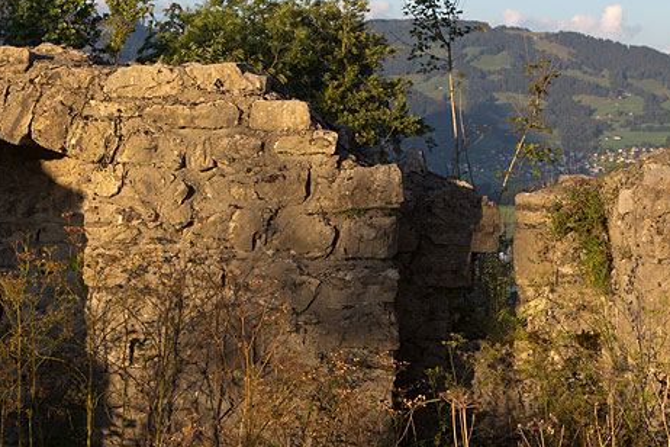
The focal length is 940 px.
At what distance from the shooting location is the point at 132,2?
1665 centimetres

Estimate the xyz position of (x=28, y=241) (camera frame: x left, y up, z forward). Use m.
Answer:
(2.08, -0.12, 6.36)

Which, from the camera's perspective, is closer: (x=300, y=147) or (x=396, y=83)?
(x=300, y=147)

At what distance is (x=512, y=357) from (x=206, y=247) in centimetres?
222

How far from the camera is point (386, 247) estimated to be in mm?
5172

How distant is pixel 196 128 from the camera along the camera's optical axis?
5.29m

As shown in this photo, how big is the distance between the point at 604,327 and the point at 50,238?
367 centimetres

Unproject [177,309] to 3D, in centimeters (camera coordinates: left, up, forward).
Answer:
(85, -47, 510)

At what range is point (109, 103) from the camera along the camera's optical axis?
17.6ft

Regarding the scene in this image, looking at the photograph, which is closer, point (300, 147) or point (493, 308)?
point (300, 147)

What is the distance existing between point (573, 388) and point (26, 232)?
3722mm

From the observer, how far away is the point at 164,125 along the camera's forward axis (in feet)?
17.4

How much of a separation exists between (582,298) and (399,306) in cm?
119

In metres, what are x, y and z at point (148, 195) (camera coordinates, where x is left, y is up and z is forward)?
(1.05, 0.16, 5.26)

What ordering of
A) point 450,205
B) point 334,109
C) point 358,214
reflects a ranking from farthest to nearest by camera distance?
point 334,109
point 450,205
point 358,214

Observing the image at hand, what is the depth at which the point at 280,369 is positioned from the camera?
4772 millimetres

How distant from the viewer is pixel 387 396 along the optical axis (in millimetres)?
5149

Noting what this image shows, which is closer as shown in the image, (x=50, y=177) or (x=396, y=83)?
(x=50, y=177)

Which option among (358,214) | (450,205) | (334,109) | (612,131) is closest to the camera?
(358,214)

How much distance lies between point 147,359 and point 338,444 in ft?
3.78

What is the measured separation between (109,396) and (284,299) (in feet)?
3.71

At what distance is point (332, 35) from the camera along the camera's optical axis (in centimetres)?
1816

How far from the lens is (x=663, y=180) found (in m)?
5.52
